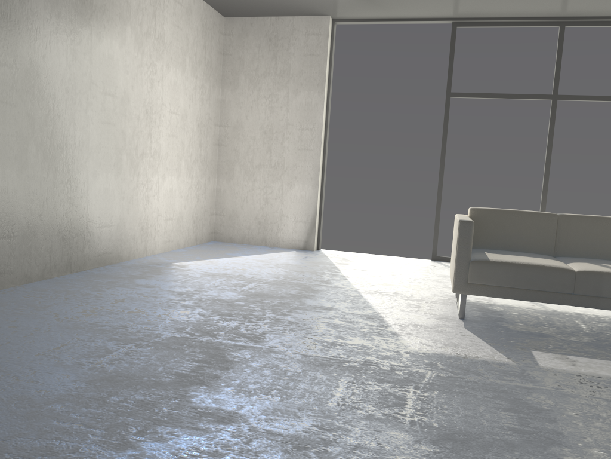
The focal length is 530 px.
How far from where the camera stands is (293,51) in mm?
5698

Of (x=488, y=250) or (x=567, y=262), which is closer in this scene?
(x=567, y=262)

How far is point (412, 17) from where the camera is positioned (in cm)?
544

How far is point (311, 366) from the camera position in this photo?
7.21 feet

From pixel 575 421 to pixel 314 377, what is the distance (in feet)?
3.06

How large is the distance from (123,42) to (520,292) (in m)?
3.38

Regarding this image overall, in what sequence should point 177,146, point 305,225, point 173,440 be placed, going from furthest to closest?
1. point 305,225
2. point 177,146
3. point 173,440

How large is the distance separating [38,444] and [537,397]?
5.63 ft

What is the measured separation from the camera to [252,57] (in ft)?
19.1

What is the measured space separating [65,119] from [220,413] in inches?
104

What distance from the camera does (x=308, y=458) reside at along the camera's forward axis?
1.46 meters

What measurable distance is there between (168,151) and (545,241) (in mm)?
3295

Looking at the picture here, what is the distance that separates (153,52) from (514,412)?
3992mm

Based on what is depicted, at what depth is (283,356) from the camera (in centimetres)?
229

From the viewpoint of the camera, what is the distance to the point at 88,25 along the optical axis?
3.70m

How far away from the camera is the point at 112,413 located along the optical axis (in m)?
1.66

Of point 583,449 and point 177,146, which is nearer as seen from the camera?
point 583,449

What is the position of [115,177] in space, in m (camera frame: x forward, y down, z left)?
(4.16, -0.41, 1.49)

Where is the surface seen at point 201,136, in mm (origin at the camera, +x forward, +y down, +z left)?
(5560, -975, 1094)

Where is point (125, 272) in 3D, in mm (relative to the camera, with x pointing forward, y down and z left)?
(3904, 319, 1332)

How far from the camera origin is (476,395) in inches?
78.5

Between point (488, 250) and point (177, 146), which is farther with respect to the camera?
point (177, 146)

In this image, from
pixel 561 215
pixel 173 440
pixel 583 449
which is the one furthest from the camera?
pixel 561 215
